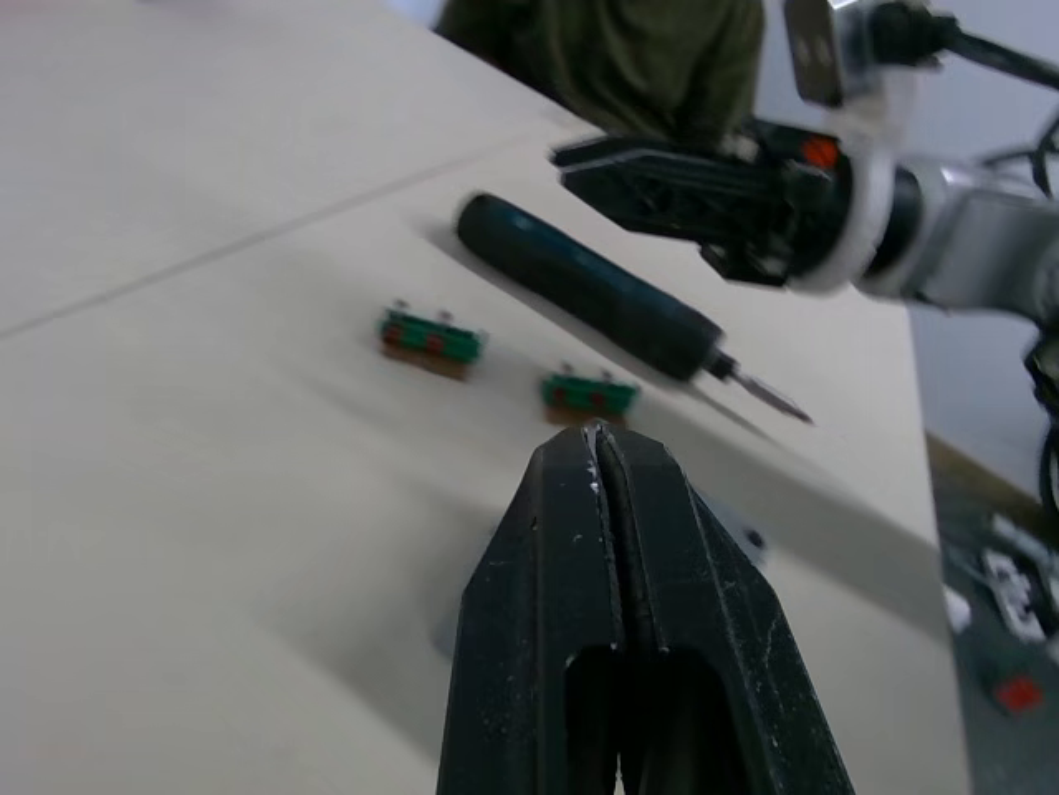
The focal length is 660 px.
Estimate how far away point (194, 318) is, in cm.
26.6
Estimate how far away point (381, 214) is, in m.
0.385
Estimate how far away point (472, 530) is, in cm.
24.3
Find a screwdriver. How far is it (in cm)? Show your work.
Position in the image: (599, 313)
Edges: (460, 214), (811, 421)
Apparent size = √((811 - 460)² + (421 - 214)²) = 407 px
Physical size ≈ 23.7 cm
Distance = focal length × physical size / apparent size = 660 × 23.7 / 407 = 38.4 cm
